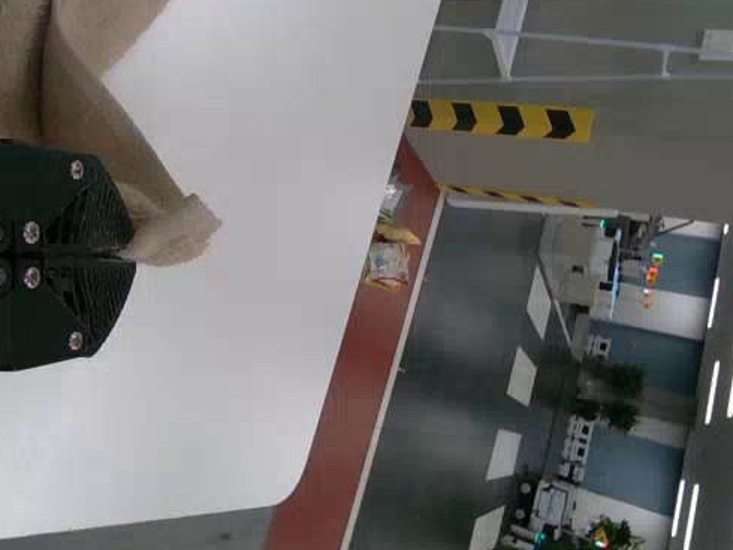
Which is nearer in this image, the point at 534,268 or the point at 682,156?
the point at 682,156

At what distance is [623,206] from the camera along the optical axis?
2765mm

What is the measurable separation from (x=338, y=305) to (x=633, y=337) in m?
14.366

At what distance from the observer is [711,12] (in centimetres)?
215.6

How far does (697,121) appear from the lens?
2059 millimetres

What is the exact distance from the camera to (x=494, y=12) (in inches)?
96.40

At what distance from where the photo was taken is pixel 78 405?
1.026ft

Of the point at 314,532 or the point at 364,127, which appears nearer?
the point at 364,127

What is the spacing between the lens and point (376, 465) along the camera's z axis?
10.437 feet

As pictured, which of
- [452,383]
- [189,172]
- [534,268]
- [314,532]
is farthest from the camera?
[534,268]

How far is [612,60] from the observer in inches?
88.38

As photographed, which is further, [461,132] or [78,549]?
[461,132]

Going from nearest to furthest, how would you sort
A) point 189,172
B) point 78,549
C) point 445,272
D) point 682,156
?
point 189,172 → point 78,549 → point 682,156 → point 445,272

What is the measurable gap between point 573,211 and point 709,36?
1040 mm

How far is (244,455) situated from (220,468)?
3.0 centimetres

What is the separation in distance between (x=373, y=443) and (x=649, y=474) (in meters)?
12.374

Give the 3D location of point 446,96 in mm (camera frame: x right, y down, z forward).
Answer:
(331, -748, 2449)

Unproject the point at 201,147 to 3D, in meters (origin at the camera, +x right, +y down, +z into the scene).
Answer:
(-0.104, -0.081, 0.364)

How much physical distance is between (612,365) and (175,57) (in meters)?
14.690

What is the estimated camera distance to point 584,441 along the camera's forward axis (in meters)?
13.714

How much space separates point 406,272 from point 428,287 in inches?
48.94

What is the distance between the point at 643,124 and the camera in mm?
2131

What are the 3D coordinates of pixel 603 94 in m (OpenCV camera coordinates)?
(0.879, -0.674, 2.210)
